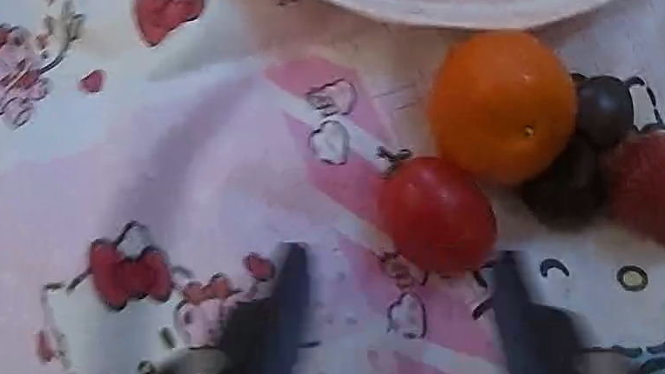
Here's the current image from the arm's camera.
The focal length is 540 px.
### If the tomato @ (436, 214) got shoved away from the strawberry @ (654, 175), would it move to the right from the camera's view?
No.

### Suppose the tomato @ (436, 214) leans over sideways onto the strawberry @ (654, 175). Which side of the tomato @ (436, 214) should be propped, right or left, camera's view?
Right.

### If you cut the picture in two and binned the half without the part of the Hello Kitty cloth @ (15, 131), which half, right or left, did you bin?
Right.

